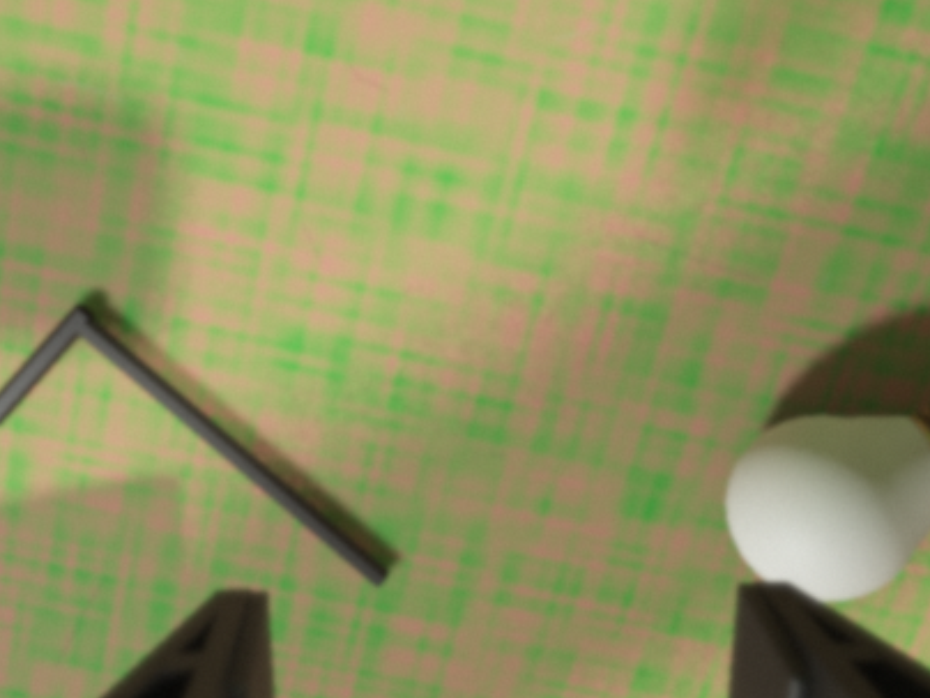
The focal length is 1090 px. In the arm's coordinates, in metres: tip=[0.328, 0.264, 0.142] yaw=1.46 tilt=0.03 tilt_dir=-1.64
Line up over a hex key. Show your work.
Hex key: pixel (187, 415)
Going straight down, the gripper lands at: (476, 426)
Offset right in the picture: about -0.046 m
Offset up in the picture: about 0.004 m
Picture right, in the arm's axes = (cos(yaw), sin(yaw)) = (cos(1.46), sin(1.46)) = (0.111, 0.994)
Picture up, in the arm's axes = (-sin(yaw), cos(yaw)) = (-0.994, 0.111)
Move = offset right * picture right + offset up * picture up = -0.046 * (0.111, 0.994) + 0.004 * (-0.994, 0.111) = (-0.009, -0.045) m
New position = tip + move = (0.328, 0.264) + (-0.009, -0.045) = (0.319, 0.219) m
Distance to move = sqrt((-0.009)^2 + (-0.045)^2) = 0.046 m
Lined up to begin with (within 0.02 m)? 0.046 >= 0.02, so no
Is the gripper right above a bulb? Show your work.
Bulb: pixel (850, 494)
Going straight down, the gripper lands at: (476, 426)
Offset right in the picture: about 0.051 m
Offset up in the picture: about 0.001 m
Picture right, in the arm's axes = (cos(yaw), sin(yaw)) = (cos(1.46), sin(1.46)) = (0.111, 0.994)
Picture up, in the arm's axes = (-sin(yaw), cos(yaw)) = (-0.994, 0.111)
Move = offset right * picture right + offset up * picture up = 0.051 * (0.111, 0.994) + 0.001 * (-0.994, 0.111) = (0.005, 0.051) m
New position = tip + move = (0.328, 0.264) + (0.005, 0.051) = (0.333, 0.315) m
Distance to move = sqrt(0.005^2 + 0.051^2) = 0.051 m
Lined up (within 0.02 m)? 0.051 >= 0.02, so no
